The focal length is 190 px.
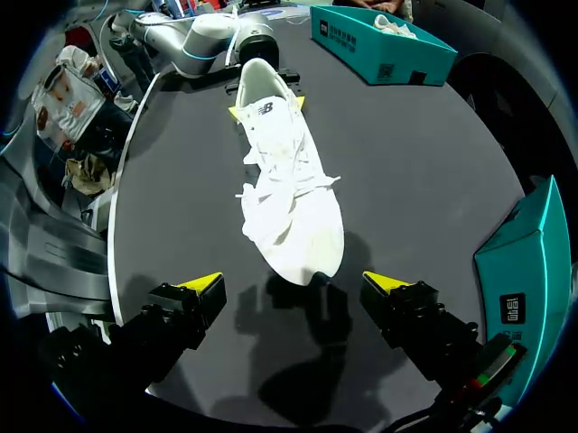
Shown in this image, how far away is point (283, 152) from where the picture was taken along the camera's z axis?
175mm

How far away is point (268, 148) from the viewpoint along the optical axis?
0.582 feet

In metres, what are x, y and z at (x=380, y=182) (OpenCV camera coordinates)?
(0.125, -0.036, 0.254)

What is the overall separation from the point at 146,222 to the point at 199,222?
4.72 inches

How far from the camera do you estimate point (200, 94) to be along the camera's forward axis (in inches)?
15.05

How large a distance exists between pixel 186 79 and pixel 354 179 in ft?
1.94

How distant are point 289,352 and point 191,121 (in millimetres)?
451

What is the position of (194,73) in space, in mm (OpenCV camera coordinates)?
(-244, -332, 339)

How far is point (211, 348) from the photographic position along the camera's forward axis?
18.6 centimetres

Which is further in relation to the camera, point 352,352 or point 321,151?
point 321,151

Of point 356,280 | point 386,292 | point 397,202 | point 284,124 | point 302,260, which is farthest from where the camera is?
point 397,202

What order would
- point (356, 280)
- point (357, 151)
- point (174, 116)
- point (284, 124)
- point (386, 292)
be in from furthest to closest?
point (174, 116)
point (357, 151)
point (356, 280)
point (284, 124)
point (386, 292)

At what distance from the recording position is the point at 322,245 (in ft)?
0.54

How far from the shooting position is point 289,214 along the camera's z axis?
16.5 cm

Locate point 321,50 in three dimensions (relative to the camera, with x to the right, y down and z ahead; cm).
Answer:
(8.2, -46.9, 42.6)

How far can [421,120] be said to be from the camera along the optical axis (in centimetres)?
29.8

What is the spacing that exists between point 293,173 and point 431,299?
0.471 feet

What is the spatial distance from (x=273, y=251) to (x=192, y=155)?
248 mm

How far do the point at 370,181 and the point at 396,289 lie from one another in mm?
199

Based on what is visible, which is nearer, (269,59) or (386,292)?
(386,292)

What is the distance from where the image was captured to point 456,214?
8.78 inches

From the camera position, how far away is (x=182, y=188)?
27.8cm

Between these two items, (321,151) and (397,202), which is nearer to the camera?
(397,202)
